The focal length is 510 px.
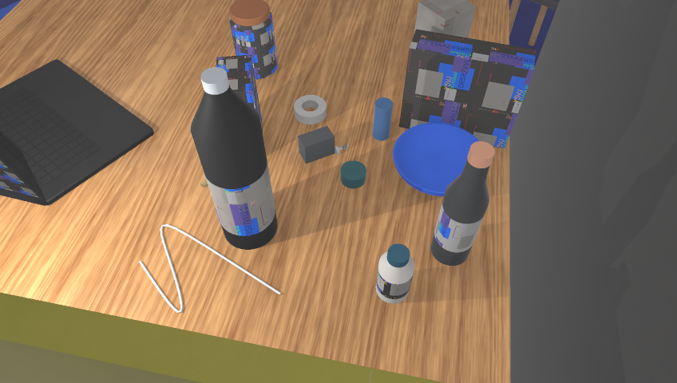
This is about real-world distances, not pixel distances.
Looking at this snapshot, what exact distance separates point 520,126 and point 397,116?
0.942 meters

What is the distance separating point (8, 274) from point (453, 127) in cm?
76.3

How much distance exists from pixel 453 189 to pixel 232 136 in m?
0.296

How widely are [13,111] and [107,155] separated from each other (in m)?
0.241

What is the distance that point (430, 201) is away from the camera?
861 millimetres

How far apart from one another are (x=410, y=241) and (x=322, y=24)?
61.2cm

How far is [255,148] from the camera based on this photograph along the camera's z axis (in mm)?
647

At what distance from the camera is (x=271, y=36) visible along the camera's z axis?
3.276ft

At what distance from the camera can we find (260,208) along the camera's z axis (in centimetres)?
73.6

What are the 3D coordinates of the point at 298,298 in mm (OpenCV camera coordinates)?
(-60, 158, 751)

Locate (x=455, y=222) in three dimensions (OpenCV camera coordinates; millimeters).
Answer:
(161, 42, 698)

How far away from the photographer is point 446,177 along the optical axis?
34.97 inches

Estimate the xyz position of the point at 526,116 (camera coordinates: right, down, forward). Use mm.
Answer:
(633, -254, 1708)

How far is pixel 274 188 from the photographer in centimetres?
87.8

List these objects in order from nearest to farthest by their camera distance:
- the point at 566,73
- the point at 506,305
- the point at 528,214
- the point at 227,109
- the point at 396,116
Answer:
the point at 227,109, the point at 506,305, the point at 396,116, the point at 566,73, the point at 528,214

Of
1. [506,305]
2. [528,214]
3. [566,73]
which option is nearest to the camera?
[506,305]

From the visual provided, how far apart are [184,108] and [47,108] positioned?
0.850ft

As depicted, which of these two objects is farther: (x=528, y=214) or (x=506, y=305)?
(x=528, y=214)

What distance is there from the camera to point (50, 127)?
3.122ft

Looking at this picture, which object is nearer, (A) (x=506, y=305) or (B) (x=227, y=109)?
(B) (x=227, y=109)

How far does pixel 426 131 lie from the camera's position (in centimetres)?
92.4

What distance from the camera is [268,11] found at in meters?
0.963

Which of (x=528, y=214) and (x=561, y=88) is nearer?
(x=561, y=88)
